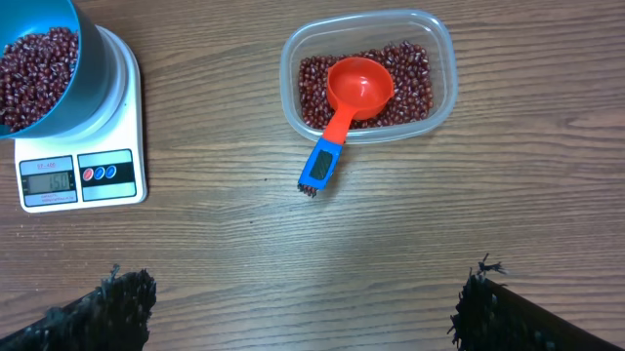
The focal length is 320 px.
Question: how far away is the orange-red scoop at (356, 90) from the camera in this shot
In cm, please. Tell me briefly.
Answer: Roughly 33.3cm from the viewpoint.

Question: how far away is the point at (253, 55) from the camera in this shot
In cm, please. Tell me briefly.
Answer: Looks like 38.0cm.

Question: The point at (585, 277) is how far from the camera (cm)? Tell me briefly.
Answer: The camera is 32.3cm from the point at (585, 277).

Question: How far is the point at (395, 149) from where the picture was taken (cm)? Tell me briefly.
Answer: That's 35.4cm.

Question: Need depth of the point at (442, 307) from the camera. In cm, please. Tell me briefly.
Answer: The point at (442, 307) sits about 33.4cm away.

